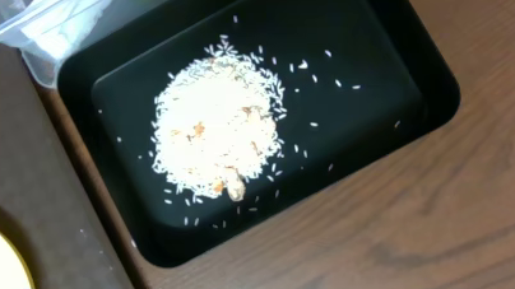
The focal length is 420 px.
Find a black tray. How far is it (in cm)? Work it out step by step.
Location: (315, 1)
Opposite edges: (100, 171), (409, 6)
Span in the image = √((409 - 100)² + (171 - 6)²) = 350 px
Physical span ≈ 27.8 cm
Distance from the camera = focal length · physical span / span in the image = 420 · 27.8 / 350 = 33.4 cm
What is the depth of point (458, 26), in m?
0.343
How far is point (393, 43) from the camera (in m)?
0.343
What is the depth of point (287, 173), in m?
0.345
